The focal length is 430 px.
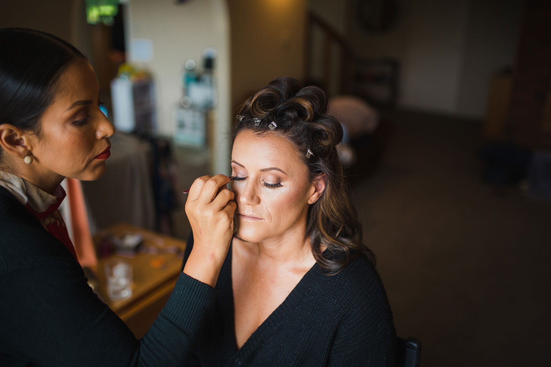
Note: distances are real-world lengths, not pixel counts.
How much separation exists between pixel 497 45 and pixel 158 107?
616cm

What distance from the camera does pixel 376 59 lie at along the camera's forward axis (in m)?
9.58

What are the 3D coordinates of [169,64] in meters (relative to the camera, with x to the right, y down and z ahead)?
(-1.48, -1.66, 6.00)

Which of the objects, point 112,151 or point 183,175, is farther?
point 183,175

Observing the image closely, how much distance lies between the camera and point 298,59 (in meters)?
5.49

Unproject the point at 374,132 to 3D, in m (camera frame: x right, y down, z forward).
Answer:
(1.33, -0.68, 5.79)

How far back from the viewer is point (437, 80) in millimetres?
8938

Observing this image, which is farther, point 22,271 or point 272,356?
point 272,356

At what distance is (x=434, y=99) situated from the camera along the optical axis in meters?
9.12

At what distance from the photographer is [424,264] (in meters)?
3.19

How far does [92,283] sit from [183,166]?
11.7 ft

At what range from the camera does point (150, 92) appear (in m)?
6.28

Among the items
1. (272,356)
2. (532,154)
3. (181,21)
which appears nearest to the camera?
(272,356)

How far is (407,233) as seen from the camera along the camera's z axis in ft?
12.1

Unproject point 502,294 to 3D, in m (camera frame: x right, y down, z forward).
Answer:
(1.49, 0.73, 2.83)

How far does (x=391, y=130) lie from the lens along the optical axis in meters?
6.45

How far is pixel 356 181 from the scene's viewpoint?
4777mm

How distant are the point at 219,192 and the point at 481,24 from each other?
8675mm

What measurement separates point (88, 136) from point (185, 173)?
4.20 meters

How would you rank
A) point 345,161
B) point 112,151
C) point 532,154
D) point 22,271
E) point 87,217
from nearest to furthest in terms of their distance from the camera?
point 22,271, point 87,217, point 112,151, point 345,161, point 532,154

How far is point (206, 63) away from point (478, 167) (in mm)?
3749

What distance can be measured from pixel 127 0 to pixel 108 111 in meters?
1.91
